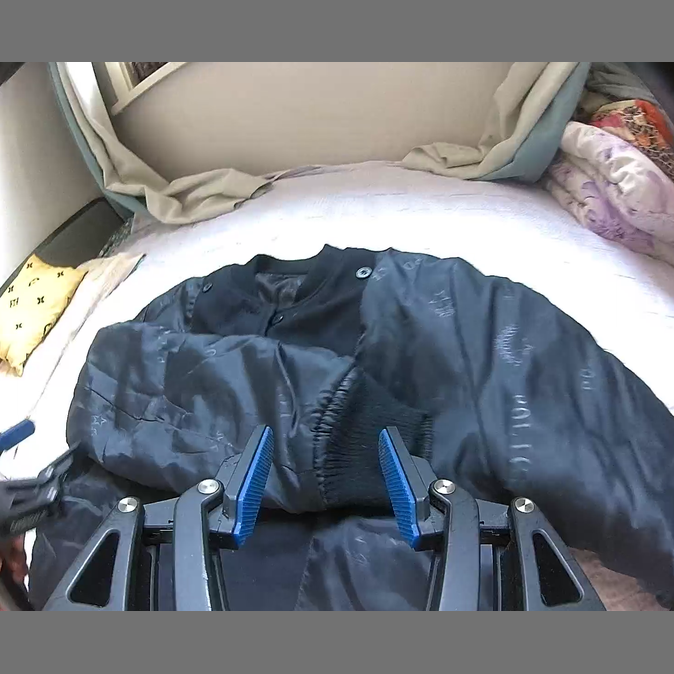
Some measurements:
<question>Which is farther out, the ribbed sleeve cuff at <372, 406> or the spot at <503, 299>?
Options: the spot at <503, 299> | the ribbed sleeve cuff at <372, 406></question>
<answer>the spot at <503, 299></answer>
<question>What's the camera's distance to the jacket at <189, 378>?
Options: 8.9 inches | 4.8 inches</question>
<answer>8.9 inches</answer>
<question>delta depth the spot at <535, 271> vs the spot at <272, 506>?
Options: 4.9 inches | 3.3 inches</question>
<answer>4.9 inches</answer>
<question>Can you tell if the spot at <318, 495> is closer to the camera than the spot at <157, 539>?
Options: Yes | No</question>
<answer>No</answer>
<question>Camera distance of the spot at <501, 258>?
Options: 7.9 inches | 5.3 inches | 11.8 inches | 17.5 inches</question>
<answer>11.8 inches</answer>
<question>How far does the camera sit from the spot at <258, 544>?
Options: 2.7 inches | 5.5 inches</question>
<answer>5.5 inches</answer>
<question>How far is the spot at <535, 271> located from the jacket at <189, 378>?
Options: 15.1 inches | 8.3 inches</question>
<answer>15.1 inches</answer>
